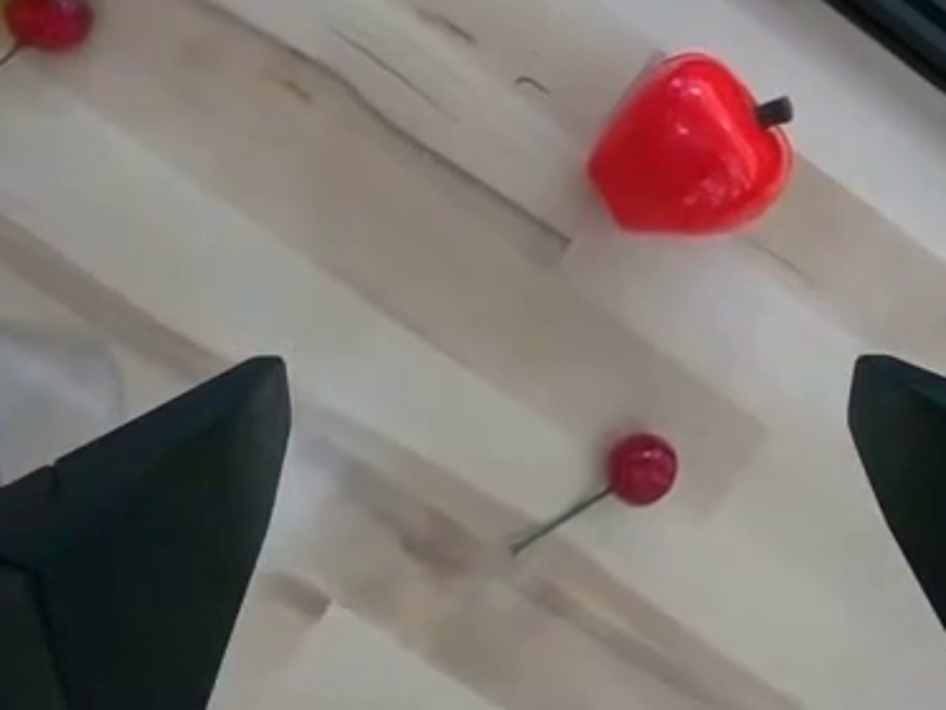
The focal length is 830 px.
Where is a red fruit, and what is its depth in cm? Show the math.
Position in the image: (691, 153)
Endpoints: (618, 114), (771, 202)
Apparent size = sqrt((771 - 618)^2 + (202 - 114)^2) = 177 px
Actual size ≈ 5.5 cm
Depth = focal length * actual size / apparent size = 830 * 5.5 / 177 = 25.8 cm
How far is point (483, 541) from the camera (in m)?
0.281
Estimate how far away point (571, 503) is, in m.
0.285
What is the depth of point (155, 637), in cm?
7.3
